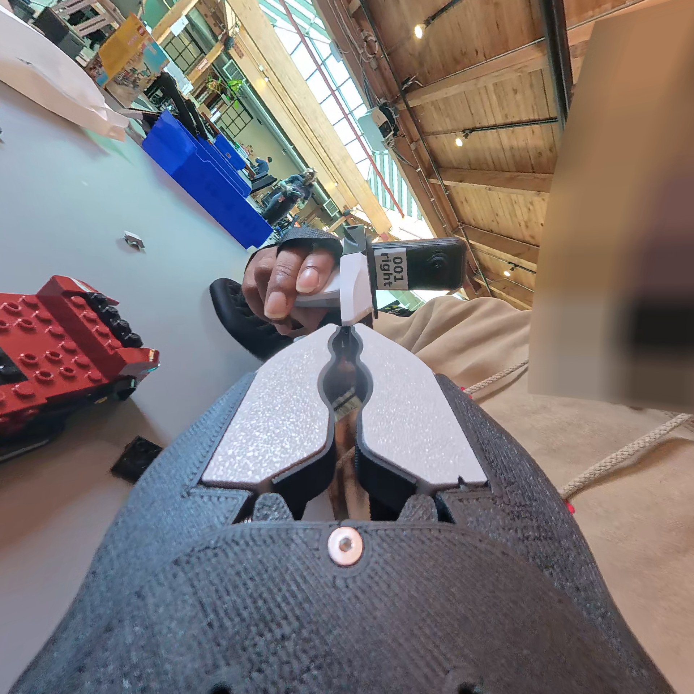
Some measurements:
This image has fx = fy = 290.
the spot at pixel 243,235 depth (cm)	79.5
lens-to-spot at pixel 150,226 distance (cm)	33.1
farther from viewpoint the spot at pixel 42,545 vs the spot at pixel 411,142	spot at pixel 411,142
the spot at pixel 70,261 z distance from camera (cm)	19.1
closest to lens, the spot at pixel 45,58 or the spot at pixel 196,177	spot at pixel 45,58
